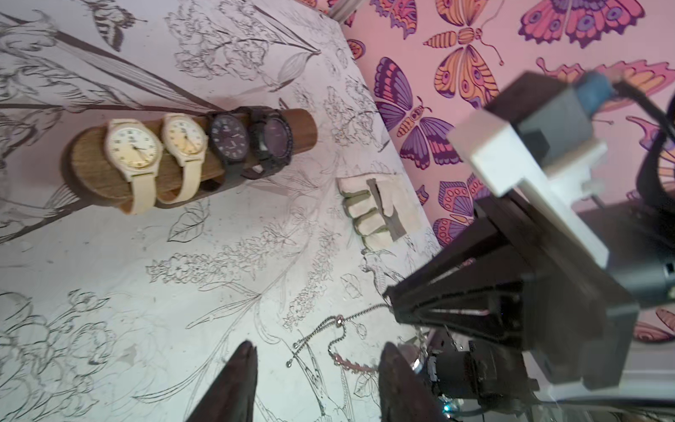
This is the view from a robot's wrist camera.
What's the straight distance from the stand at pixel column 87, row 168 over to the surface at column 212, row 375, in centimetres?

Just about 19.2 centimeters.

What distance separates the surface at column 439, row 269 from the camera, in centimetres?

19.3 centimeters or so.

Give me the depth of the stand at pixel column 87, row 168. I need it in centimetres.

Roughly 16.3 centimeters from the viewpoint.

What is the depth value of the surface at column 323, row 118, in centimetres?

Around 53.6 centimeters.

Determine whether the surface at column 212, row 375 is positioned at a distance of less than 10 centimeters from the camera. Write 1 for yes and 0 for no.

0

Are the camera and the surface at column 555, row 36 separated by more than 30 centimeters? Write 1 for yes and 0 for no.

1

